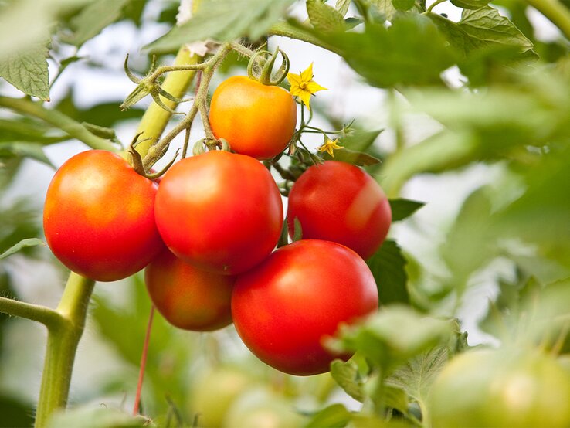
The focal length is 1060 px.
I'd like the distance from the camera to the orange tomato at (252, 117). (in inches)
21.4 in.
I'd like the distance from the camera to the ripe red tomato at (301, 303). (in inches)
20.9 in.
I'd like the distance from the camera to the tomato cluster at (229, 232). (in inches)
20.6 in.
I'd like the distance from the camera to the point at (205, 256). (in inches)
20.8 in.
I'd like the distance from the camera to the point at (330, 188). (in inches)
23.2 in.
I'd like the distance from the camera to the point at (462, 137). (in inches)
15.5 in.
